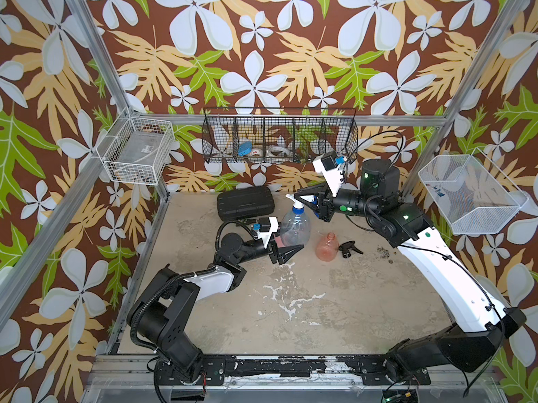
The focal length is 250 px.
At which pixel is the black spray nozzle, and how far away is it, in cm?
(346, 247), 102.8 cm
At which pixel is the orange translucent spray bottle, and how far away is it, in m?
(327, 247), 1.021 m
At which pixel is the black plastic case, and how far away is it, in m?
(247, 203), 1.107 m
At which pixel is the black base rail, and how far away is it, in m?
(210, 372), 0.749 m
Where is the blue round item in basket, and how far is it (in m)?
(244, 148), 0.959 m
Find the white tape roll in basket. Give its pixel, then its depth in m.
(275, 151), 0.996 m
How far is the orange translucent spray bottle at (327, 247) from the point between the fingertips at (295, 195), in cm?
46.3
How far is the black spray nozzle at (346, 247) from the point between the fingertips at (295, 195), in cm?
50.5
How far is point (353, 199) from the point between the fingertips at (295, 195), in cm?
14.5
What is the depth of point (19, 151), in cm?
53.6
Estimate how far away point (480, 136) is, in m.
0.813
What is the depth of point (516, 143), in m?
0.687
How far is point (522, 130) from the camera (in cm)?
67.5
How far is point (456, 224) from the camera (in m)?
0.718
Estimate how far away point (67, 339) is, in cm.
66.5
